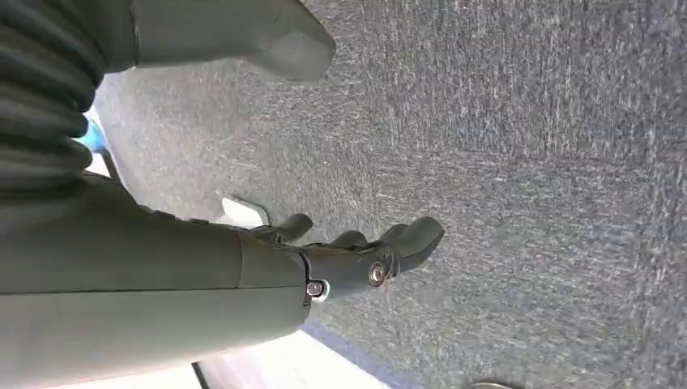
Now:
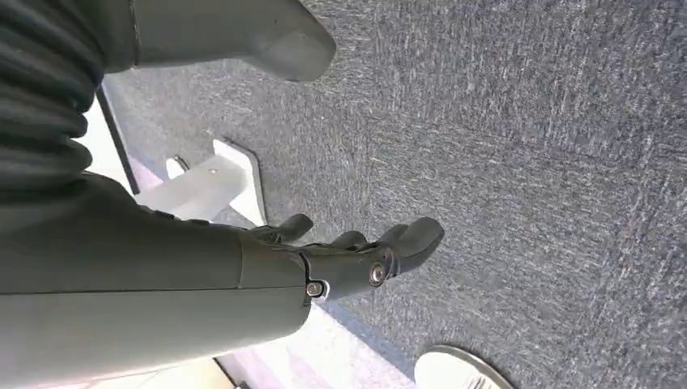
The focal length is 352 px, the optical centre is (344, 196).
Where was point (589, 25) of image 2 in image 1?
[566, 36]
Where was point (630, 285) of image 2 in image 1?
[670, 287]
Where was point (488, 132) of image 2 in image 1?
[489, 151]
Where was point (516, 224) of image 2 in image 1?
[534, 239]
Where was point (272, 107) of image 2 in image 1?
[276, 159]
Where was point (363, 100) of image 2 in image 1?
[362, 140]
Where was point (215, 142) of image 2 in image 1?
[224, 201]
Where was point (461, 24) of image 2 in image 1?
[445, 54]
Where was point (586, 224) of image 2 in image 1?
[607, 229]
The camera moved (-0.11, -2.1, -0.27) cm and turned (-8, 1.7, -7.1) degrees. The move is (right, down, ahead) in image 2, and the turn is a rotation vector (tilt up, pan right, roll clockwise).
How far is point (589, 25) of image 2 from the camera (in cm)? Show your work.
In image 1: (566, 36)
Lens distortion: small
Corrected for the turn = (566, 36) rotated by (8, -1.7, 7.1) degrees = (589, 7)
Parallax in y = 7 - 25 = -18 px
Pixels from centre = 7 - 196 = -189 px
Depth = (focal length · move down - pixels from centre · move ahead) / parallax = (352 · (-2.1) - (-189) · (-0.27)) / (-18) = (-739.2 - 51.03) / (-18) = -790.23 / (-18) = 43.9 cm
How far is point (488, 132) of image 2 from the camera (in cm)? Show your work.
In image 1: (489, 151)
Lens distortion: small
Corrected for the turn = (489, 151) rotated by (8, -1.7, 7.1) degrees = (488, 119)
Parallax in y = 119 - 132 = -13 px
Pixels from centre = 119 - 196 = -77 px
Depth = (focal length · move down - pixels from centre · move ahead) / parallax = (352 · (-2.1) - (-77) · (-0.27)) / (-13) = (-739.2 - 20.79) / (-13) = -759.99 / (-13) = 58.5 cm
